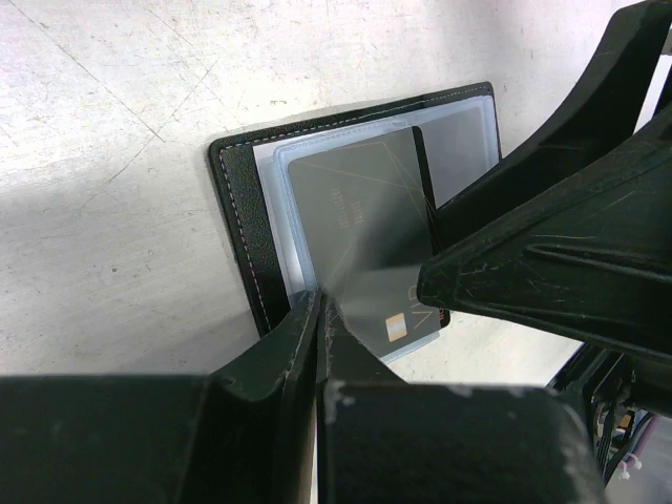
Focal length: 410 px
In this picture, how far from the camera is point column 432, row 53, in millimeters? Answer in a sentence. Relative to the camera, point column 432, row 53 sits at a depth of 189 mm.
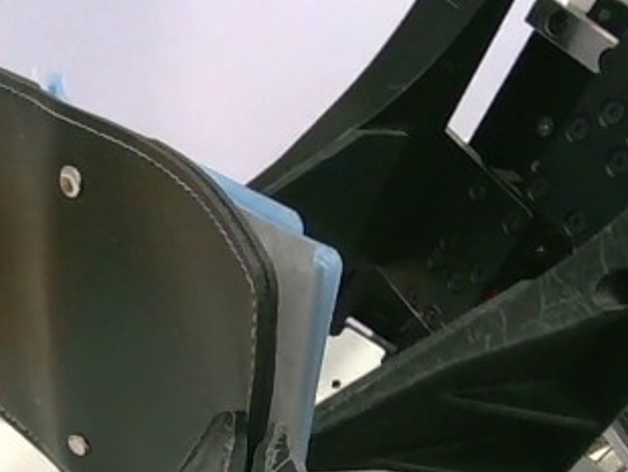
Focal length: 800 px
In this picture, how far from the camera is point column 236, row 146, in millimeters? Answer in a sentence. Relative to the camera, point column 236, row 146 sits at a depth of 805 mm.
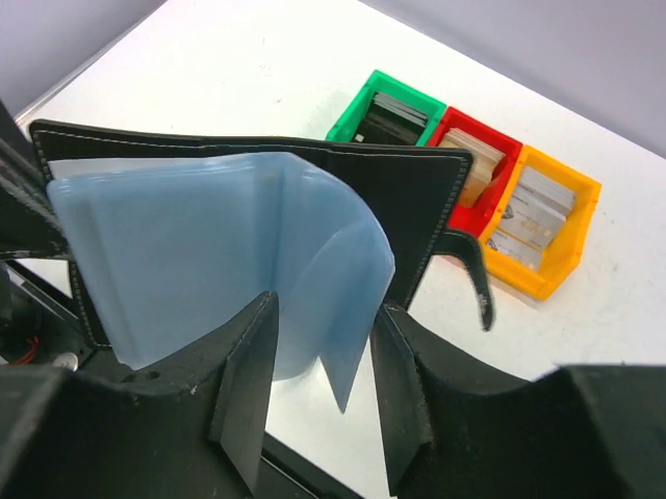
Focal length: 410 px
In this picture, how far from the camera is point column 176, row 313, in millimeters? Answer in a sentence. Relative to the camera, point column 176, row 313 sits at a depth of 159 mm.
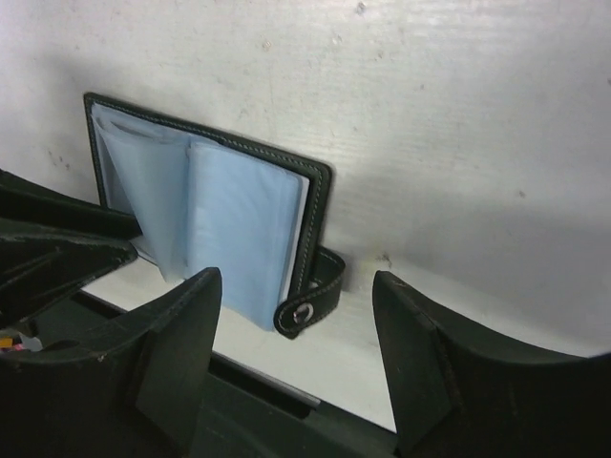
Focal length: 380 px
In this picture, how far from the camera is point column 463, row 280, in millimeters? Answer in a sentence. Relative to the camera, point column 463, row 280 sits at a depth of 154 mm.
